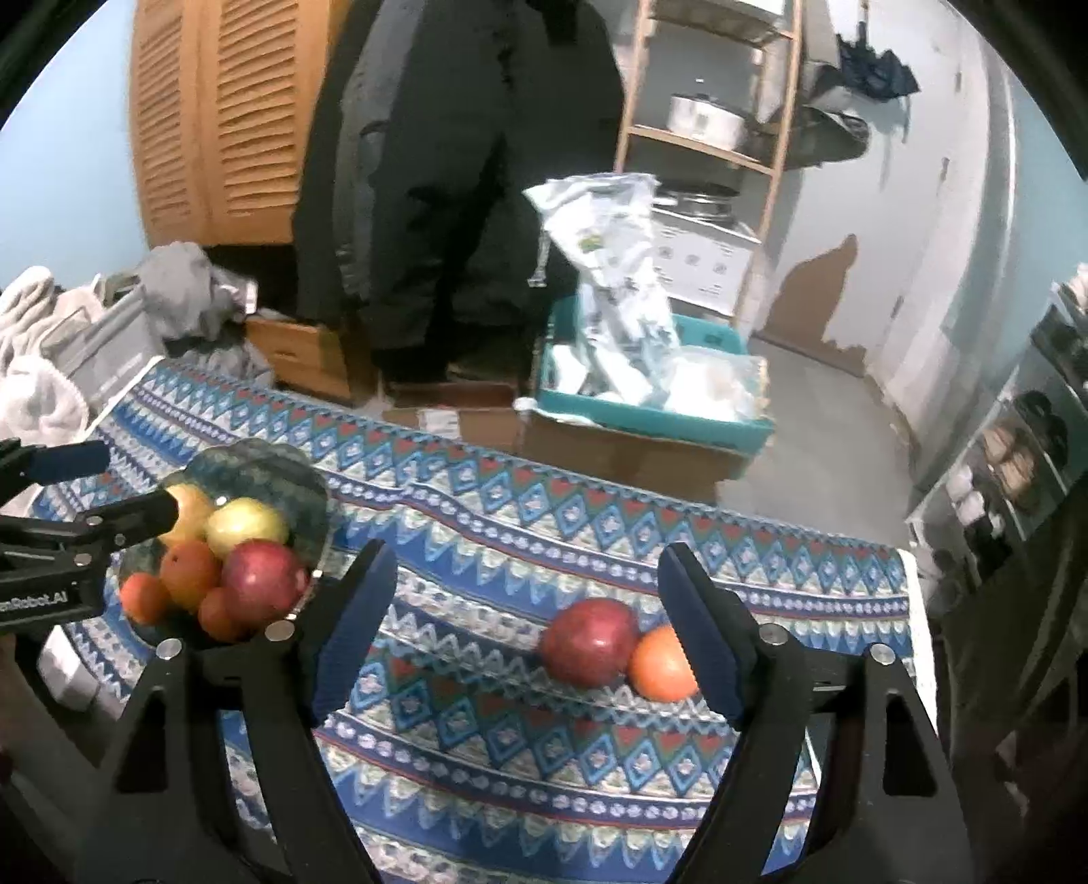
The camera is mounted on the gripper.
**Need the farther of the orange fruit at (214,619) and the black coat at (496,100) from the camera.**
the black coat

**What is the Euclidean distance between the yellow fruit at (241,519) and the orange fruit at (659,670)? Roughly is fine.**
345mm

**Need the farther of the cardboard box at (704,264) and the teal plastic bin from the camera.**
the cardboard box

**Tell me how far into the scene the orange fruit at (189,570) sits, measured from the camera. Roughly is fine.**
252mm

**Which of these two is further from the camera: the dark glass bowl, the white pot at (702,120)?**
the white pot

